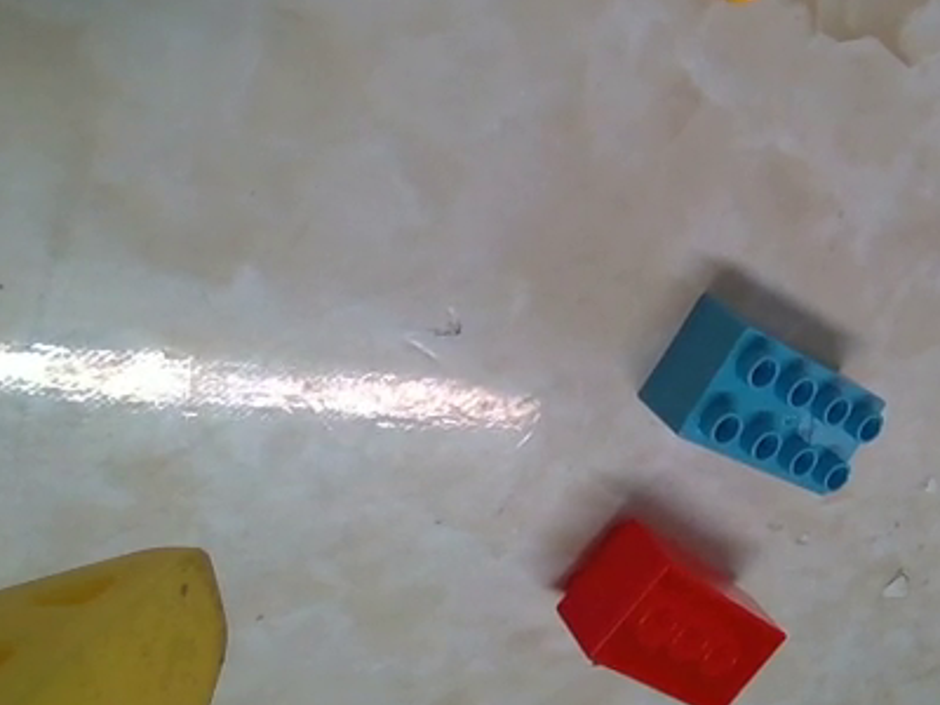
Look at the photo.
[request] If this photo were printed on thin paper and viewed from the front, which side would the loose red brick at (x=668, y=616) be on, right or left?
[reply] right
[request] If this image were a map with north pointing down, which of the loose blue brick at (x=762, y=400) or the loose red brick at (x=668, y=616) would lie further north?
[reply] the loose red brick
